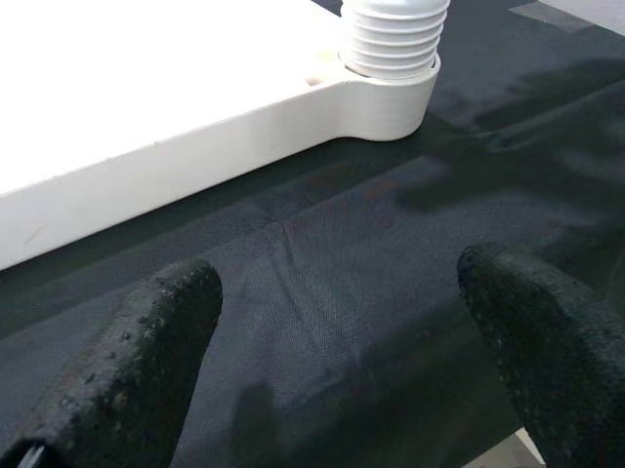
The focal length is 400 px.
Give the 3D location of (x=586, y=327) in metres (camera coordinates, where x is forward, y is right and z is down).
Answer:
(0.063, 0.043, 0.015)

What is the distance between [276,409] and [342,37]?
0.187m

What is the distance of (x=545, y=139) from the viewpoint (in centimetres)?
26.1

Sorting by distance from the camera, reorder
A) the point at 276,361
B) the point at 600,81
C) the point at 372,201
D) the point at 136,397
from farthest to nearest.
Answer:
the point at 600,81
the point at 372,201
the point at 276,361
the point at 136,397

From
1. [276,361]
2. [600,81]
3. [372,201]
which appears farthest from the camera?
[600,81]

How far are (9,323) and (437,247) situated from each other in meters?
0.207

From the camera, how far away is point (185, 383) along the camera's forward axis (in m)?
0.081

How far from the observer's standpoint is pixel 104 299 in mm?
187

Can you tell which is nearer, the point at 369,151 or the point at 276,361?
the point at 276,361

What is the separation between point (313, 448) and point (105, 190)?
0.494 feet

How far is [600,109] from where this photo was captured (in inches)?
11.08

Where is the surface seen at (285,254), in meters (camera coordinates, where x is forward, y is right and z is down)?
(0.202, -0.016, 0.011)

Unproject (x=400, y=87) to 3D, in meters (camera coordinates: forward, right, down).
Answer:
(0.216, 0.045, -0.080)

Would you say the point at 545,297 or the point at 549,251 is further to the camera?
the point at 549,251

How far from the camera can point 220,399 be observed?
0.159 m

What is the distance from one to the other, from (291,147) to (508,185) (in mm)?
130

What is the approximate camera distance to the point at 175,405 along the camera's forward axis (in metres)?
0.076

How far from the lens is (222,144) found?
0.207m

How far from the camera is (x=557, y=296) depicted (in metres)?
0.070

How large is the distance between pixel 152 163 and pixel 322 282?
10.2 cm

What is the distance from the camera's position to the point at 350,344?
6.80 inches

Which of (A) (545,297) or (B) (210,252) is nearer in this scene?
(A) (545,297)
